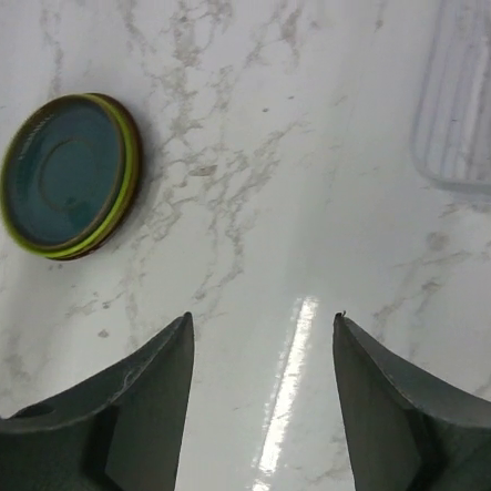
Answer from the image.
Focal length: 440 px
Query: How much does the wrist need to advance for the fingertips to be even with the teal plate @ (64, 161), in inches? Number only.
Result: 9.8
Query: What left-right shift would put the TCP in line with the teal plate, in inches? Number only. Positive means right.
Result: -7.2
